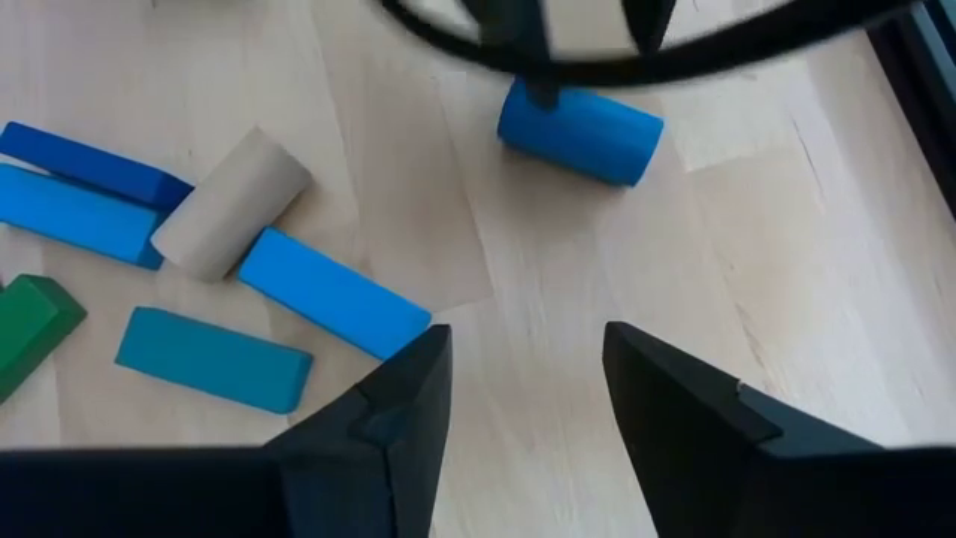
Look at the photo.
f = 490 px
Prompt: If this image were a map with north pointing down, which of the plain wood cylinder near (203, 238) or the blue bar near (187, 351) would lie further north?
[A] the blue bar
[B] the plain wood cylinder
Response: A

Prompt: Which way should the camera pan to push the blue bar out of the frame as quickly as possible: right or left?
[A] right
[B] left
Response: A

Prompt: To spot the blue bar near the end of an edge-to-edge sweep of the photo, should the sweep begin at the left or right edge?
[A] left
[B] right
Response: B

